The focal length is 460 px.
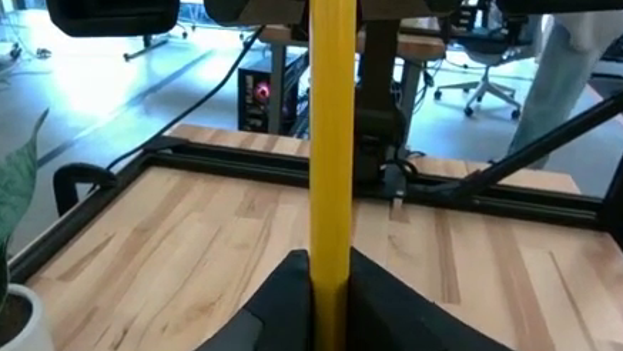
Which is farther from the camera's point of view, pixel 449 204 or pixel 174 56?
pixel 174 56

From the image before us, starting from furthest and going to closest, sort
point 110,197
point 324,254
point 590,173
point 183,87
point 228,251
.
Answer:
point 183,87 → point 590,173 → point 110,197 → point 228,251 → point 324,254

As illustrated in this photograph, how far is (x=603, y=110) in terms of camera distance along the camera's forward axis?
617 millimetres

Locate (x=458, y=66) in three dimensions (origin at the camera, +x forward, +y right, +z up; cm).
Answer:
(408.0, 125.0, 93.2)

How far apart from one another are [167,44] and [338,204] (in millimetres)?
5311

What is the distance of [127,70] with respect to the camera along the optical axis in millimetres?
4073

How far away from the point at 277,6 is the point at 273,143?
2.507ft

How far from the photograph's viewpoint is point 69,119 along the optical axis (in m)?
3.014

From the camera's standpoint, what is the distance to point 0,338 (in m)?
0.350

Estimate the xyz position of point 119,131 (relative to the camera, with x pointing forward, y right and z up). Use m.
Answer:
(2.893, -1.238, 0.279)

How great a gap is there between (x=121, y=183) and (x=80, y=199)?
0.219 ft

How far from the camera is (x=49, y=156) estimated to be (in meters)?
2.519

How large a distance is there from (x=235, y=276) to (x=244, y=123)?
243.8cm

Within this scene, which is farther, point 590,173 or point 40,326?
point 590,173

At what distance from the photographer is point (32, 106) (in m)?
3.143

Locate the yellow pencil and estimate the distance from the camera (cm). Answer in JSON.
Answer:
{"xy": [331, 141], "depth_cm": 8.0}

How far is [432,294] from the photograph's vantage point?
1.816 ft

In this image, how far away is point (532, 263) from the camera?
2.046 feet
